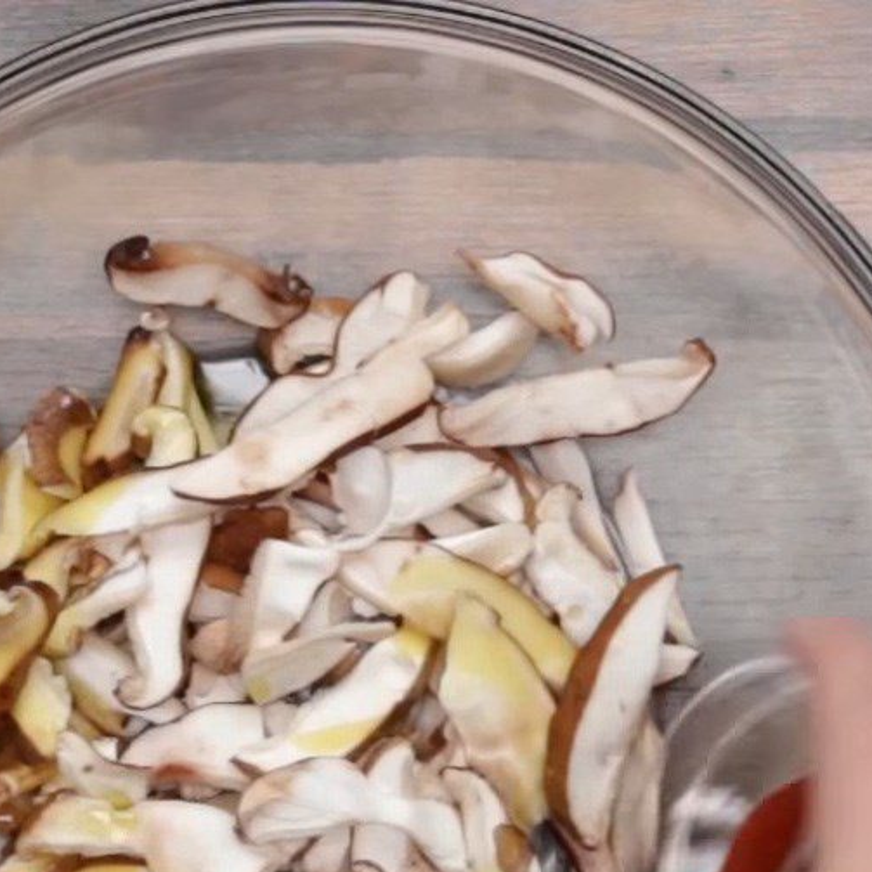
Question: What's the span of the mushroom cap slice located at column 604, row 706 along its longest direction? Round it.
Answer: about 0.05 m

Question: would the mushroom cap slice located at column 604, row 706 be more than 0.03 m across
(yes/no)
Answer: no

